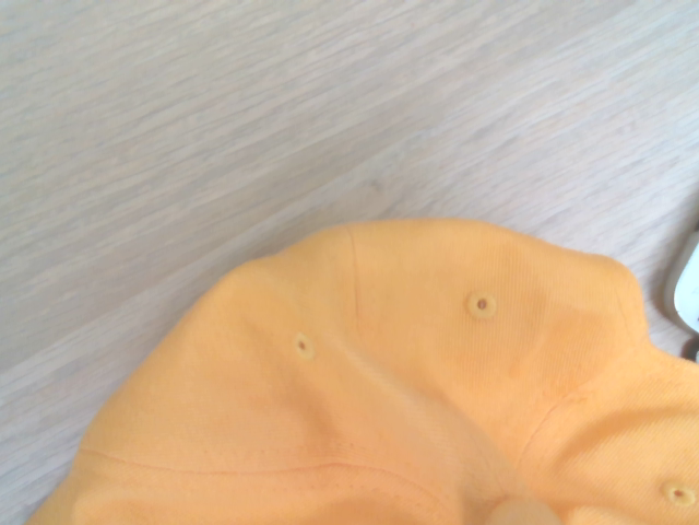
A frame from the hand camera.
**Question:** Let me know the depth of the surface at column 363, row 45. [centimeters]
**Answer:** 22.6

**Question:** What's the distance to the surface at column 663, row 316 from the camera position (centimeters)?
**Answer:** 23.8

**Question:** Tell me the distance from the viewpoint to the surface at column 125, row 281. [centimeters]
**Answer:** 22.7

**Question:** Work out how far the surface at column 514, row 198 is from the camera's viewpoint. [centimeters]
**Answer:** 23.2

